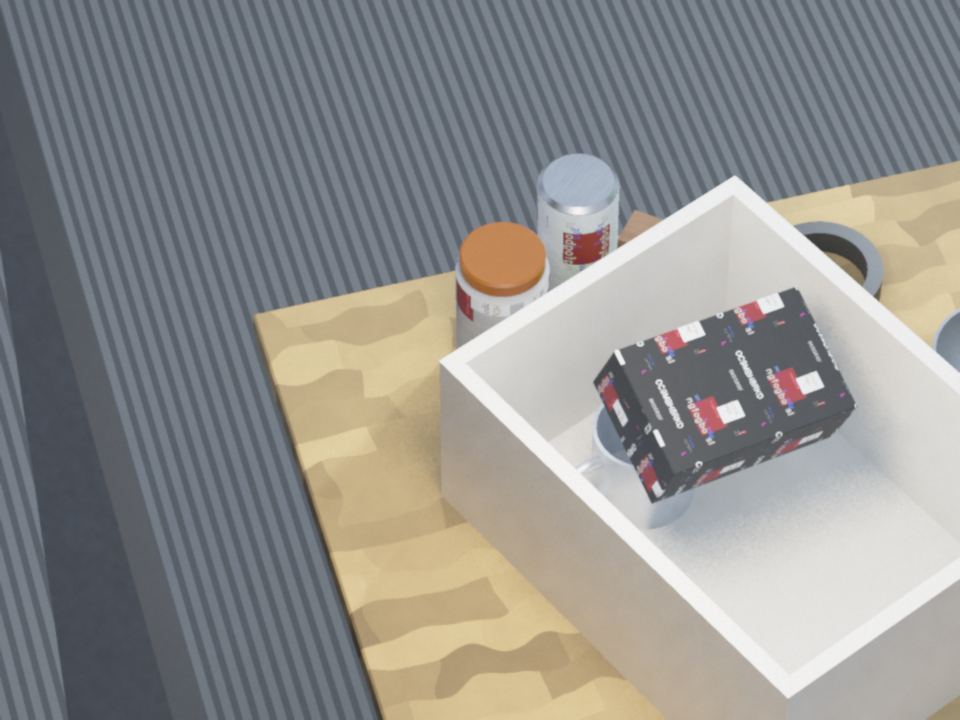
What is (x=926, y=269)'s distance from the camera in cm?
337.4

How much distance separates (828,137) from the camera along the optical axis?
173.29 inches

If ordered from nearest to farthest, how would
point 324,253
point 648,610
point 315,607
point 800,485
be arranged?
1. point 648,610
2. point 800,485
3. point 315,607
4. point 324,253

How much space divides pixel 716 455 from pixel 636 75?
1463mm

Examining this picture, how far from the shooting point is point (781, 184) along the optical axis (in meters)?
4.359

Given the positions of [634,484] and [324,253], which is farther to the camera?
[324,253]

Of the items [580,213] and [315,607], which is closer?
[580,213]

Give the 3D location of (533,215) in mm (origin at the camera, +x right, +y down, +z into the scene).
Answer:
(57, -154, 4332)

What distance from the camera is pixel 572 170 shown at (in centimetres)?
328.1

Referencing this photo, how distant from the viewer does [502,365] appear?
10.277ft

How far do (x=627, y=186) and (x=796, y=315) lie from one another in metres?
1.258

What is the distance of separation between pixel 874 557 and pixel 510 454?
1.041 feet

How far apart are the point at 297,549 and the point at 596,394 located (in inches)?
33.71

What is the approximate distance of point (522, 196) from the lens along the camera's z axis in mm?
4349

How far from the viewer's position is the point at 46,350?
294.8cm

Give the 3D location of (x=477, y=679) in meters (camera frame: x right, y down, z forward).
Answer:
(-0.002, 0.246, 3.115)

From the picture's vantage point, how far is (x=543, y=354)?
316.3 centimetres
